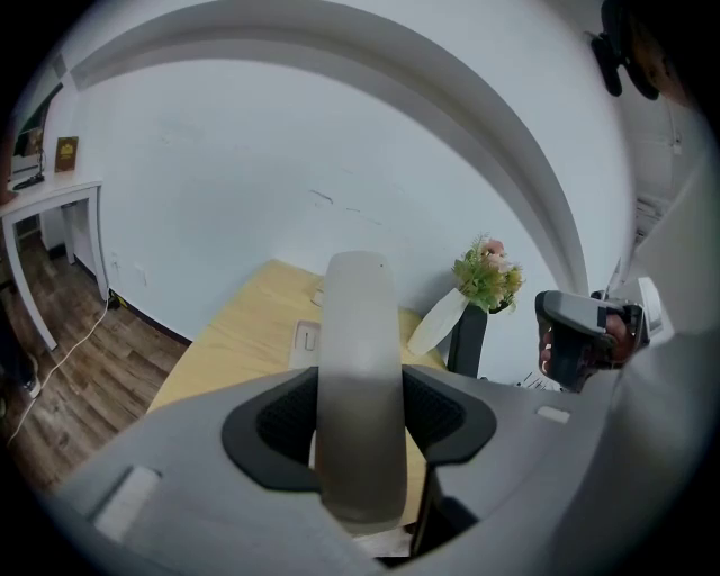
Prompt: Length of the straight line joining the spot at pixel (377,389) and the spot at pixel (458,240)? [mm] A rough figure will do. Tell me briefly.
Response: About 677 mm apart.

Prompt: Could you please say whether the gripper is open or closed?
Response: Partly open, around a pale object.

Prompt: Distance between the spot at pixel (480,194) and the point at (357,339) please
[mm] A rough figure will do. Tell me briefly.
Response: My estimate is 729 mm.

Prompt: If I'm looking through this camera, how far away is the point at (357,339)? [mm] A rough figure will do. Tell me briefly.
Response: 91 mm from the camera.

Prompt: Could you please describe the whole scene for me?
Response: This is a wide, round-edged view of a room with pale walls, a light wooden table and a dark wood-look floor. A gripper with black pads is in the foreground with a long, pale object between them. Flowers in a white vase are on the right, and a white desk stands on the far left.

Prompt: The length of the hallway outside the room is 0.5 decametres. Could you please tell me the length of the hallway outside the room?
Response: The hallway outside the room is 0.5 decametres long.

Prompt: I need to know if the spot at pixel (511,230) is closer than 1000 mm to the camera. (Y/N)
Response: Y.

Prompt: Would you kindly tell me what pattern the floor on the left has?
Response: The floor has a brown wood-grain plank pattern.

